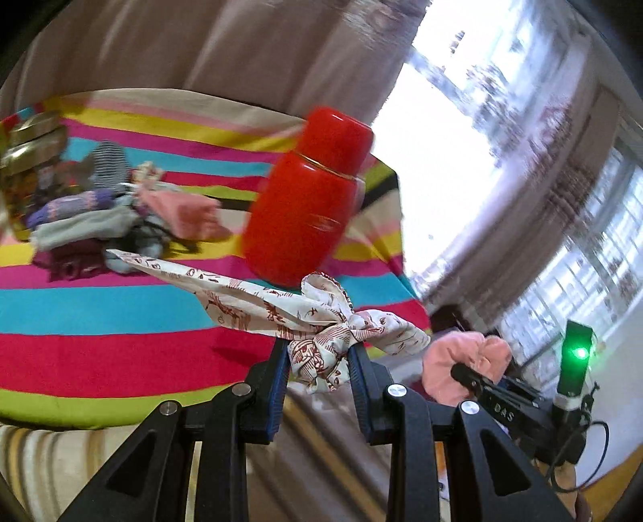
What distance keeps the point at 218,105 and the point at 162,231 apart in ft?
1.318

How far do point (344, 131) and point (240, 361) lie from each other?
0.256 meters

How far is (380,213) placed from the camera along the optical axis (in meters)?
0.495

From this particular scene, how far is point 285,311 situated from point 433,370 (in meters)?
0.189

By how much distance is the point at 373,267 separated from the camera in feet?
1.522

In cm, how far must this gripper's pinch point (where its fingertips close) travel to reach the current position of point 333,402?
8.4

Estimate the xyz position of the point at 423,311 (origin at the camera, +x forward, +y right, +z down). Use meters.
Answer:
(0.428, 0.198, 0.066)

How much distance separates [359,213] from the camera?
0.533 metres

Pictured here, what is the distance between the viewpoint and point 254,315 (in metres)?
0.114

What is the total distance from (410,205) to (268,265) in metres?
0.925

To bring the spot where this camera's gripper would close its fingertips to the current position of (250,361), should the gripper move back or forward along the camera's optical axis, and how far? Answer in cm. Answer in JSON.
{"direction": "forward", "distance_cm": 10.5}

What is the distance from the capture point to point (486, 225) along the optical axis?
0.935 meters

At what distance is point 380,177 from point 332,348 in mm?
482

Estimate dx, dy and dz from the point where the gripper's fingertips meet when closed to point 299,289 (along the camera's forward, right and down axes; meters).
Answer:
(0.204, -0.024, -0.016)

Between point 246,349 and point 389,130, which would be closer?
point 246,349

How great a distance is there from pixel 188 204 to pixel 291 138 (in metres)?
0.438

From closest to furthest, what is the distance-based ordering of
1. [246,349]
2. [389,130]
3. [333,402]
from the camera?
[333,402], [246,349], [389,130]

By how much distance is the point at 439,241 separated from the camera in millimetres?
1246

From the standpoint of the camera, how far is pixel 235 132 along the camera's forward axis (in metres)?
0.517

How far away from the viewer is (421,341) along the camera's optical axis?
13.2 cm

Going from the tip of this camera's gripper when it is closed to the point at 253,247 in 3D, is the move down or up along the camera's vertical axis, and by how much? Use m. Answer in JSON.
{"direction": "up", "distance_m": 0.070}

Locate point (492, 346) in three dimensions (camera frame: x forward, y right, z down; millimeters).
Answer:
(198, 179, 72)

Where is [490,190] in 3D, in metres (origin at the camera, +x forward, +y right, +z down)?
(0.966, 0.869, -0.428)

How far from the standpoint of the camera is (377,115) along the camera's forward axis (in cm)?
56.5

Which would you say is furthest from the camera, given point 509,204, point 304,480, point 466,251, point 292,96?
point 466,251

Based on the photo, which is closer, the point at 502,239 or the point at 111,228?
the point at 111,228

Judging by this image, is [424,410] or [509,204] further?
[509,204]
